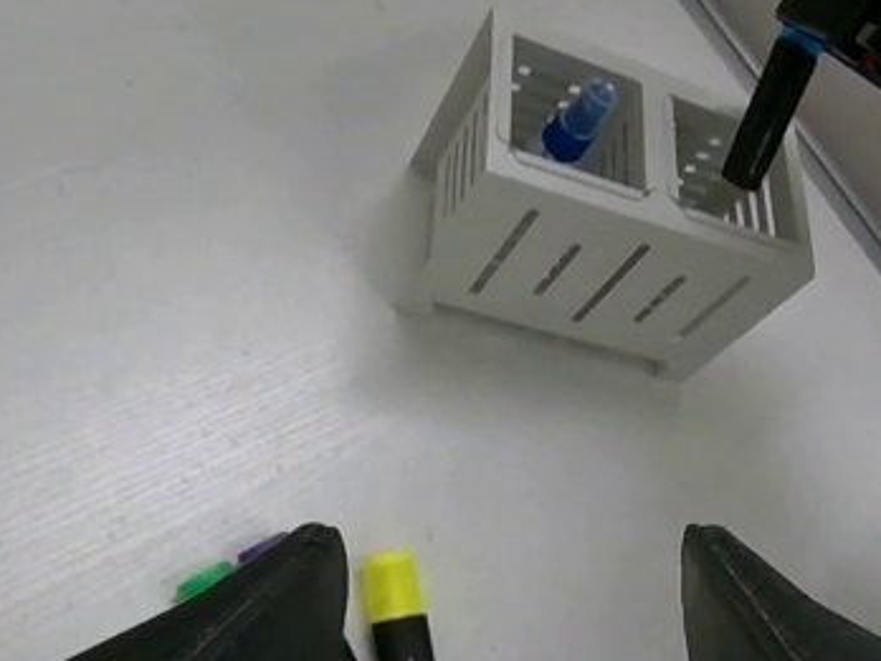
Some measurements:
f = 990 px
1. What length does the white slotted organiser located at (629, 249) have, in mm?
around 231 millimetres
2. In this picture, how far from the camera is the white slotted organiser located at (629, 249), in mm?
Maybe 500 millimetres.
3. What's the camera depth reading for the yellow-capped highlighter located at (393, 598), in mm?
It's roughly 469 millimetres from the lens.
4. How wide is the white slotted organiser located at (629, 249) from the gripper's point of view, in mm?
Best guess: 150 millimetres.
